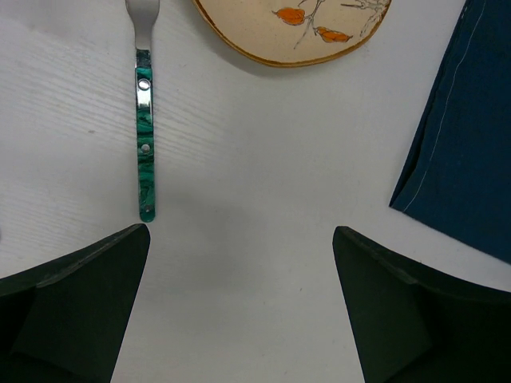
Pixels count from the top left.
[request] Hey, is the hand aimed at the fork to within about 40 millimeters? Write 1 for yes and 0 for no.
[reply] 0
[request] What distance is the blue cloth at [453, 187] from the camera at? No need to be exact. Use a full sentence.
[reply] The distance between the lens and the blue cloth is 353 millimeters.
[request] Sideways move to line up with the teal patterned handle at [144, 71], please. No need to be exact. Use a full sentence.
[reply] Compared with the fingertips, the teal patterned handle sits off to the side by 74 millimeters to the left.
[request] How far do I shift left or right to line up with the blue cloth? No need to be exact. Use a full sentence.
[reply] Laterally, the blue cloth lies away from the gripper tips by 234 millimeters to the right.
